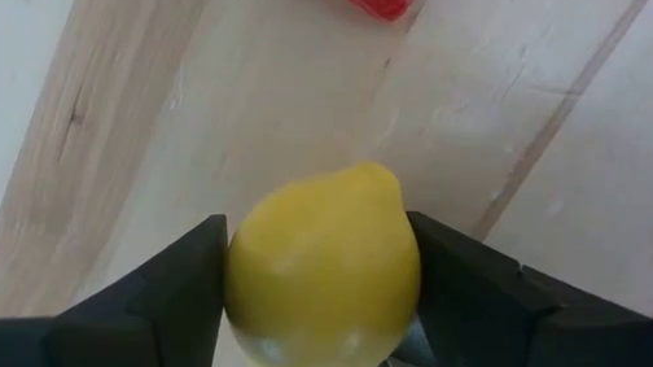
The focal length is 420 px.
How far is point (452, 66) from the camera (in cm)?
10.6
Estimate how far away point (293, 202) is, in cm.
9.0
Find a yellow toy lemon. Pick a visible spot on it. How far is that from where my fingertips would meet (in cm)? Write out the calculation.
Where the fingertips would meet: at (316, 227), depth ≈ 10.9 cm
Yellow toy lemon: at (327, 271), depth ≈ 8.2 cm
Ahead = object depth − fingertip depth = 8.2 − 10.9 = -2.7 cm
Right of the fingertips ≈ 0.0 cm
Down from the fingertips ≈ 0.4 cm
Straight-line distance = √(ahead² + right² + down²) = √((-2.7)² + 0.0² + 0.4²) = 2.7 cm
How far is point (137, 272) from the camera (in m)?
0.07
